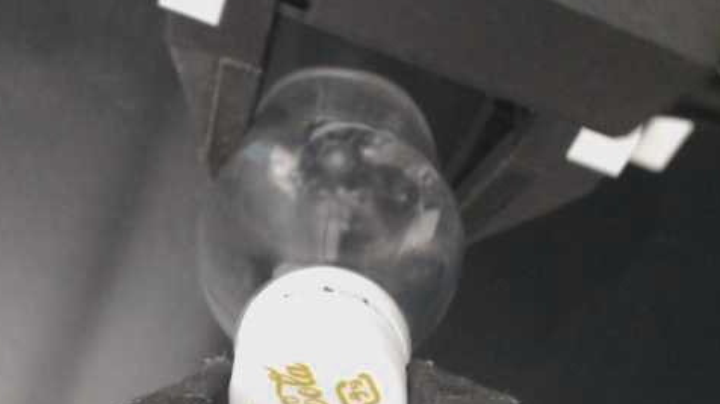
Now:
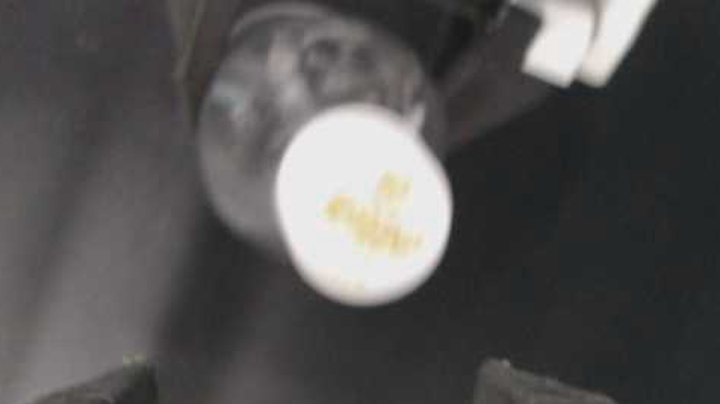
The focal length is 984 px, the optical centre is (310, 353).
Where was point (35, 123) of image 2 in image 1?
[65, 184]
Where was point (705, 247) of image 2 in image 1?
out of view
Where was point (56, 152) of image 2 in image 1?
[86, 214]
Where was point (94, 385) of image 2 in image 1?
on the gripper
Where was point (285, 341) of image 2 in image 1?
out of view
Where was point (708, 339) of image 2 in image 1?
out of view
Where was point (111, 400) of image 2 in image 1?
on the gripper
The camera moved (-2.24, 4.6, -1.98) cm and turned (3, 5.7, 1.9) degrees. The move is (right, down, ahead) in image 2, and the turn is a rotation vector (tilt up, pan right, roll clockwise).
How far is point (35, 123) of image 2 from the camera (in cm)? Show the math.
In image 1: (65, 184)
Lens distortion: small
Without the rotation = (65, 184) rotated by (-3, -5.7, -1.9) degrees = (-44, 242)
Shift in y = 242 - 123 = 119 px
Pixels from centre = 242 - 353 = -111 px
Depth = (focal length * move down - pixels from centre * move ahead) / shift = (984 * 4.6 - (-111) * (-1.98)) / 119 = (4526.4 - 219.78) / 119 = 4306.62 / 119 = 36.2 cm
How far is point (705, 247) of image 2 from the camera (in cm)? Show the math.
In image 1: out of view, so can't triangulate
Depth ≈ 39.3 cm
